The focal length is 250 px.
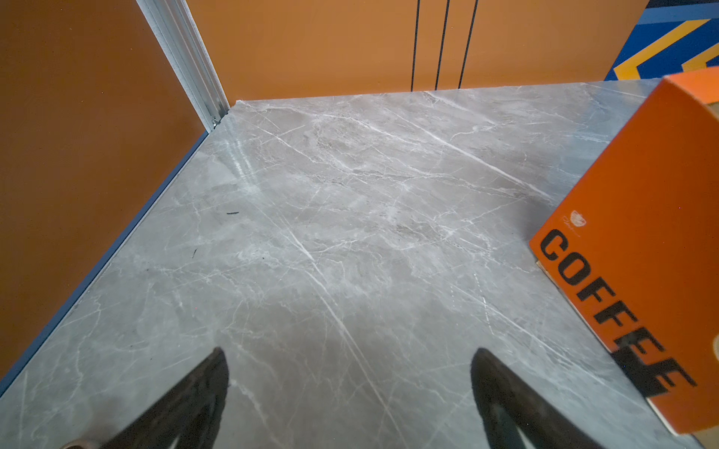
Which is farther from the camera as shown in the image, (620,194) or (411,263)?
(411,263)

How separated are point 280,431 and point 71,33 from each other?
0.382 meters

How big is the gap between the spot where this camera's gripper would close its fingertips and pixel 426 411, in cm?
7.8

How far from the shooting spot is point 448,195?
0.239 meters

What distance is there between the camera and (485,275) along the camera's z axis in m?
0.185

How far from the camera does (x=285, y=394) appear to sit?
151 millimetres

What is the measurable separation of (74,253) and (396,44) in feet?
1.439

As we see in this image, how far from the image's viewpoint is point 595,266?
14.6 centimetres

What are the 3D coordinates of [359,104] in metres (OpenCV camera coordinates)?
(0.014, -0.159, 0.372)

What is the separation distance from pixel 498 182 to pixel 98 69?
429 millimetres

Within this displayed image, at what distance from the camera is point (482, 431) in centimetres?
13.1

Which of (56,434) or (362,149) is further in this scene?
(362,149)

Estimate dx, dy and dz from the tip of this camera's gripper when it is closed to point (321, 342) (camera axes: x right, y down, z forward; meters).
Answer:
(-0.019, 0.025, 0.073)

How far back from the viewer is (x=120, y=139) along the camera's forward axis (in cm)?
28.2

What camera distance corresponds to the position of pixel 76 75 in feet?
0.811

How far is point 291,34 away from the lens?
1.214 feet

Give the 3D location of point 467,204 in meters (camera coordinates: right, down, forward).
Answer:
(0.107, -0.013, 0.230)

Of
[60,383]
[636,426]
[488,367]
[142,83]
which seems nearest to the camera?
[488,367]

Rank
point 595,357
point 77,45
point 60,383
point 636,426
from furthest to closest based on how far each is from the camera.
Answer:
1. point 77,45
2. point 60,383
3. point 595,357
4. point 636,426

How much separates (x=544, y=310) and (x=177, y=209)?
331 millimetres

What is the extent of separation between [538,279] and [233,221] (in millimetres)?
260

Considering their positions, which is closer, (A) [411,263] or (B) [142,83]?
(A) [411,263]

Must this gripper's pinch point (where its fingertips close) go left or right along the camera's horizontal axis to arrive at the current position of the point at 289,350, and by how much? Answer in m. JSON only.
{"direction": "left", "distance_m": 0.039}

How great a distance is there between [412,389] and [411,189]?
16.1cm

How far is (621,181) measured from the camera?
12.6 centimetres

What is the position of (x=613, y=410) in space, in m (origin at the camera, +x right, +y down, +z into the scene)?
(0.138, 0.093, 0.131)

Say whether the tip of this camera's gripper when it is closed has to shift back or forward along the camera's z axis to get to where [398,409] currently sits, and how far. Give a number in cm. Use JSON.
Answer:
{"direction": "forward", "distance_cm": 4.7}
